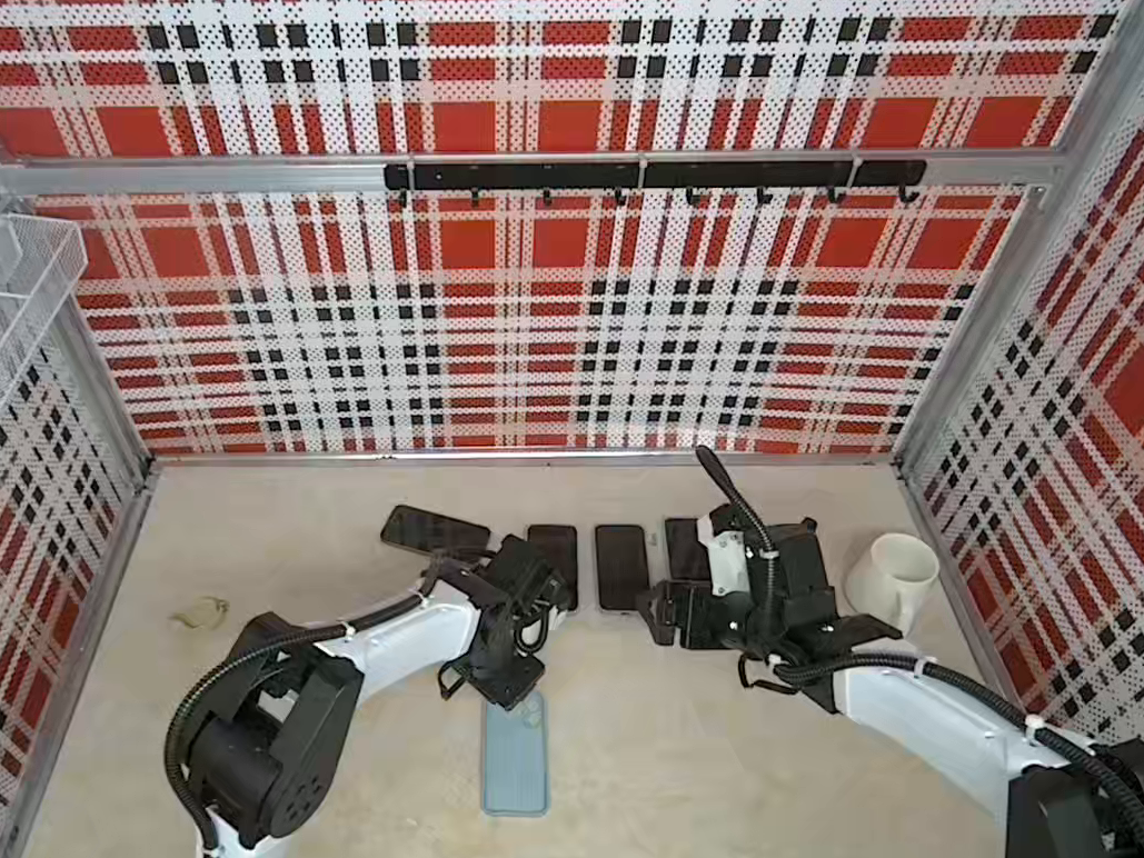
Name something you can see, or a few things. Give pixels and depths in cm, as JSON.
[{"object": "small beige tape ring", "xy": [209, 610], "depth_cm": 104.5}]
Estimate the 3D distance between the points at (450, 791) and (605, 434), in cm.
61.4
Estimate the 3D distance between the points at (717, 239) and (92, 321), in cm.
81.4
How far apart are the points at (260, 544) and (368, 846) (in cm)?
46.5
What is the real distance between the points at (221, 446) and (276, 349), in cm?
21.8
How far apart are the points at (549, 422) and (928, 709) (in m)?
0.80
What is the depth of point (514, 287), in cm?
106.1
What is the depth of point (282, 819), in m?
0.54
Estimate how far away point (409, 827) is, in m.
0.89
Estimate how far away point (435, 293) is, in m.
1.07
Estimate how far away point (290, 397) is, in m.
1.20
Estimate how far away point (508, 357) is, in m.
1.16
